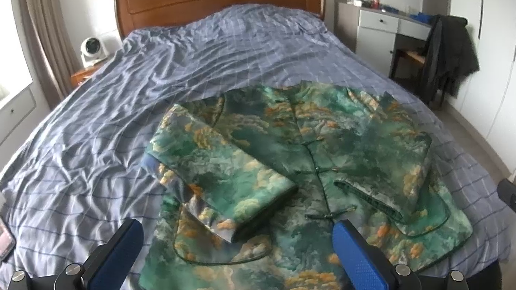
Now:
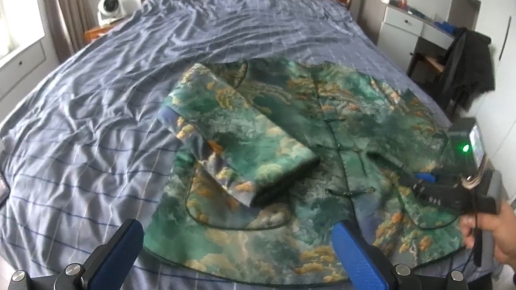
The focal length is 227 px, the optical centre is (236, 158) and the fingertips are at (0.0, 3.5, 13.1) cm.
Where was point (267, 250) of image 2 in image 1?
[252, 280]
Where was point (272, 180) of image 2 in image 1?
[250, 215]
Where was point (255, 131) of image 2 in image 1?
[233, 168]
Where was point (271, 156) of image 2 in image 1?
[249, 191]
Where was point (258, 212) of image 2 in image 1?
[240, 246]
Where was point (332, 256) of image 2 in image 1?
[317, 279]
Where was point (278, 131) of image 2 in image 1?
[255, 164]
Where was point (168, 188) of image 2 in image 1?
[157, 231]
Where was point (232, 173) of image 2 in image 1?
[213, 212]
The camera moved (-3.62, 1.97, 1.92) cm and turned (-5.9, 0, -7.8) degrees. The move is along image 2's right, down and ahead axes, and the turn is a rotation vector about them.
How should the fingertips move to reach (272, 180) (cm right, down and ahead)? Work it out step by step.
In image 1: (250, 215)
Lens distortion: small
Corrected for the turn = (250, 215) rotated by (5.9, 0, 7.8) degrees = (244, 192)
Disparity in x = 244 − 272 = -28 px
Pixels from centre = 244 − 236 = 8 px
Depth = (focal length × move right − pixels from centre × move ahead) / disparity = (227 × (-3.62) − 8 × 1.92) / (-28) = (-821.74 − 15.36) / (-28) = -837.1 / (-28) = 29.9 cm
Right of the camera = (x − centre x) × depth / focal length = (272 − 236) × 29.9 / 227 = 4.7 cm
Down from the camera = (y − centre y) × depth / focal length = (180 − 158) × 29.9 / 227 = 2.9 cm
Offset = (right, down, depth) − fingertips = (4.7, 2.9, 29.9) − (0.0, 3.5, 13.1) = (4.7, -0.6, 16.8) cm
Is that point where the fingertips would close? no
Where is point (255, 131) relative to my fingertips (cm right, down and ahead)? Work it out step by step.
In image 1: (233, 168)
Lens distortion: small
Corrected for the turn = (233, 168) rotated by (5.9, 0, 7.8) degrees = (233, 144)
Disparity in x = 233 − 255 = -22 px
Pixels from centre = 233 − 236 = -3 px
Depth = (focal length × move right − pixels from centre × move ahead) / disparity = (227 × (-3.62) − (-3) × 1.92) / (-22) = (-821.74 − (-5.76)) / (-22) = -815.98 / (-22) = 37.1 cm
Right of the camera = (x − centre x) × depth / focal length = (255 − 236) × 37.1 / 227 = 3.1 cm
Down from the camera = (y − centre y) × depth / focal length = (131 − 158) × 37.1 / 227 = -4.4 cm
Offset = (right, down, depth) − fingertips = (3.1, -4.4, 37.1) − (0.0, 3.5, 13.1) = (3.1, -7.9, 24.0) cm
Is that point where the fingertips would close? no
